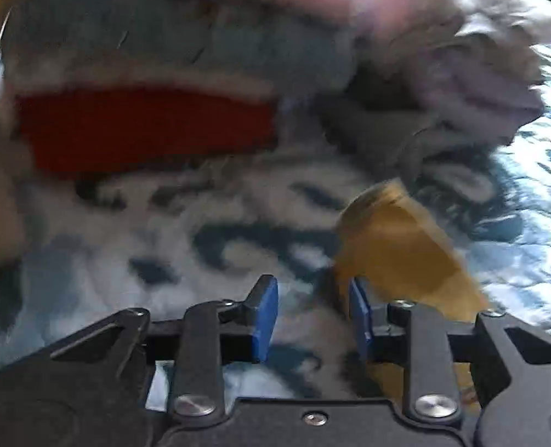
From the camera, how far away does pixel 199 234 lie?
0.25 metres

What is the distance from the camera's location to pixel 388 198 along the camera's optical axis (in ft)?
0.65

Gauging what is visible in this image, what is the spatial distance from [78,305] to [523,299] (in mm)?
299

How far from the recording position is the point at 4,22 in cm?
15.8

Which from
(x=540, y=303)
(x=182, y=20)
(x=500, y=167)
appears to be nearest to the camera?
(x=182, y=20)

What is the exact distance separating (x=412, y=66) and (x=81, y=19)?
234mm

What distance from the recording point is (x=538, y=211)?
343 millimetres

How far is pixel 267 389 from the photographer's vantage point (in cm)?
19.5

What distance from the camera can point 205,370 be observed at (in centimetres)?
7.4

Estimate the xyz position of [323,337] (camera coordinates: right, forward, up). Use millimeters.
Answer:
(25, 220, -63)

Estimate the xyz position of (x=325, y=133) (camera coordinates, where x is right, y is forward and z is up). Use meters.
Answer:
(0.042, 0.342, 0.077)

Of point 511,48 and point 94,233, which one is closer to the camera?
point 94,233

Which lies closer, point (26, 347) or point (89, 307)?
point (26, 347)

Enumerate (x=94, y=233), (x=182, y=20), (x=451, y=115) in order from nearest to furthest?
(x=182, y=20)
(x=94, y=233)
(x=451, y=115)

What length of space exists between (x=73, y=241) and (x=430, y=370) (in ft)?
0.69

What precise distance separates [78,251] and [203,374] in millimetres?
177

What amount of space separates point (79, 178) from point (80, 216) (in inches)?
1.25

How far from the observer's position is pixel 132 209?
24.7cm

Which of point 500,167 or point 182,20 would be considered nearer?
point 182,20

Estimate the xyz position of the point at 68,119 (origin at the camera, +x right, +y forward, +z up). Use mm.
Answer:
(-131, 227, 62)

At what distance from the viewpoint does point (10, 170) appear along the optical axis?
0.24m

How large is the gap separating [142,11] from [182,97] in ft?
0.26

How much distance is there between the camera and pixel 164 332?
0.09 metres
